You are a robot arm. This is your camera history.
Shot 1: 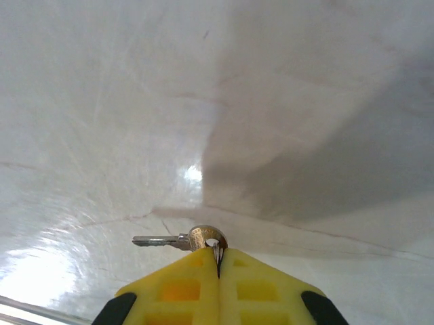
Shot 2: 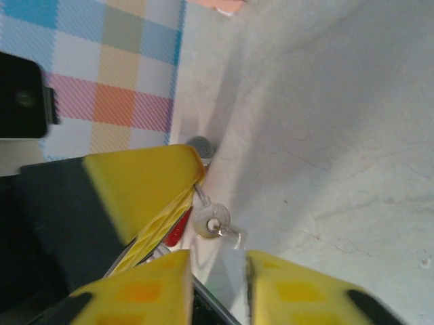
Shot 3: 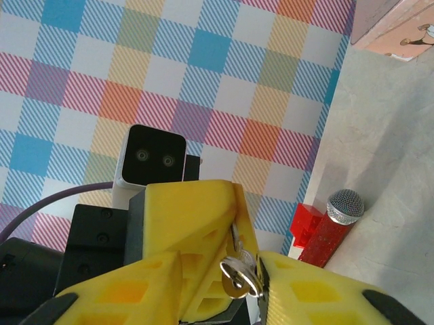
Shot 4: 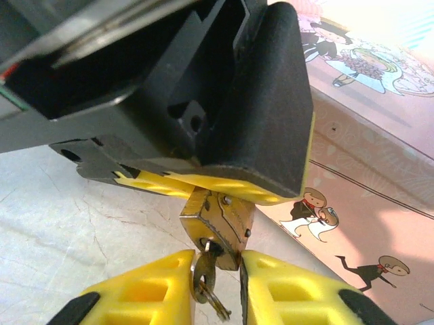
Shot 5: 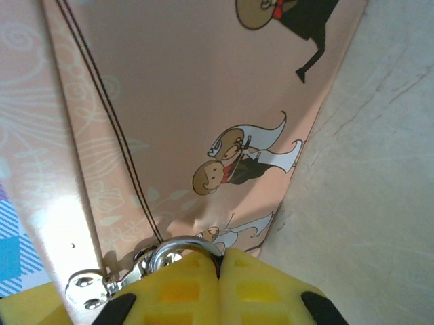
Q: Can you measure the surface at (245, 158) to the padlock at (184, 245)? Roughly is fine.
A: 3cm
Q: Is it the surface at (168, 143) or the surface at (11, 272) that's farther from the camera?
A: The surface at (11, 272)
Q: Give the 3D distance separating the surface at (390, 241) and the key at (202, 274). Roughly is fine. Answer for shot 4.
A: 9cm
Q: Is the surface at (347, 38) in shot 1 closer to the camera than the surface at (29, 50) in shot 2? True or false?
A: True
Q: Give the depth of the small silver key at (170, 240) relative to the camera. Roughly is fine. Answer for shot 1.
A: 11cm
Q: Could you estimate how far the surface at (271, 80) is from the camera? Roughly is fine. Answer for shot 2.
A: 34cm
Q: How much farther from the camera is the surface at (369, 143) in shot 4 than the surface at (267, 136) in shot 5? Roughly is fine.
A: 3cm
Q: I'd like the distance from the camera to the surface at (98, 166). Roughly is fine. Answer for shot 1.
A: 10cm
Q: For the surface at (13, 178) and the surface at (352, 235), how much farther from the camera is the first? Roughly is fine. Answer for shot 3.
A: 23cm
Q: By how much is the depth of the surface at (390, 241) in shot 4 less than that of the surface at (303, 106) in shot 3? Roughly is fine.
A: 54cm
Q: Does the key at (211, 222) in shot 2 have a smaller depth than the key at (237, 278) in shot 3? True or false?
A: False
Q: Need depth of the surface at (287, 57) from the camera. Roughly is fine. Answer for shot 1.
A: 7cm
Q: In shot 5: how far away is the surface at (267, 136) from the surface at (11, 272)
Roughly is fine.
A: 68cm
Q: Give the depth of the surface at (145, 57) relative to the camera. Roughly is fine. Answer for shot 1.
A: 8cm
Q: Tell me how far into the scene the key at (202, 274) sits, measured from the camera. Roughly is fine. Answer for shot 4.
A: 8cm
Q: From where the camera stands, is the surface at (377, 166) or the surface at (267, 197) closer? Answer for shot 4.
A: The surface at (267, 197)
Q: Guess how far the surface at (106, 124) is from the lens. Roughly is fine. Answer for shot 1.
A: 9cm
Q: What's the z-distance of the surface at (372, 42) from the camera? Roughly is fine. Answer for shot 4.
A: 20cm
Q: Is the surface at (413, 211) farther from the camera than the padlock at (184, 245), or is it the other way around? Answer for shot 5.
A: The padlock at (184, 245)
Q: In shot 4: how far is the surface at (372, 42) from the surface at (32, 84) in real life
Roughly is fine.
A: 23cm
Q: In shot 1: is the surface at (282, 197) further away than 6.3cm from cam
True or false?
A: True
